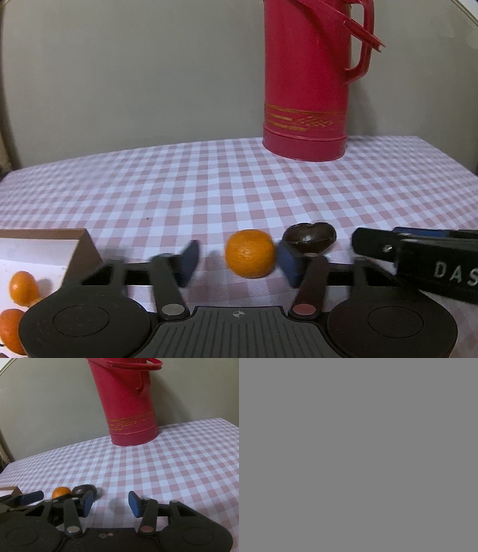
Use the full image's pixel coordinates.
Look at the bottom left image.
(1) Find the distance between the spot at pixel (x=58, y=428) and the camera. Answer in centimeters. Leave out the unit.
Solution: 48
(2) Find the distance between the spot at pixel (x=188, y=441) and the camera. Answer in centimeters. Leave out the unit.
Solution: 29
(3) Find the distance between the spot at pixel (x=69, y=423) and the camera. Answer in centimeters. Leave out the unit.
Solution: 47
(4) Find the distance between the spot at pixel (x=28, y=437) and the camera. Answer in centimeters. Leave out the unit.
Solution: 51
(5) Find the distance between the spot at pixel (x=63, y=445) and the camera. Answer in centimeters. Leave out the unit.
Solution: 52
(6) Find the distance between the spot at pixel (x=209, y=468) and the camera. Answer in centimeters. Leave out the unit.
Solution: 19
